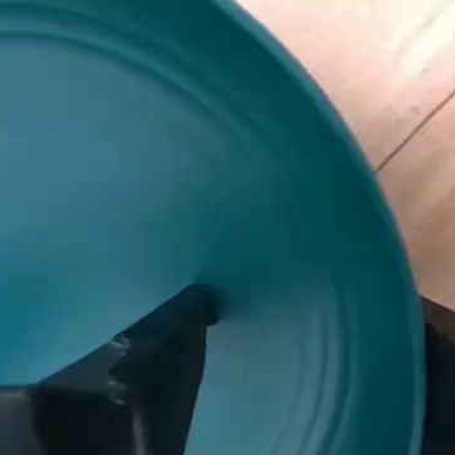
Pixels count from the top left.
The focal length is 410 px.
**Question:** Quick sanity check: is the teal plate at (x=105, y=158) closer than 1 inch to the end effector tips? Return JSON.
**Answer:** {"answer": false}

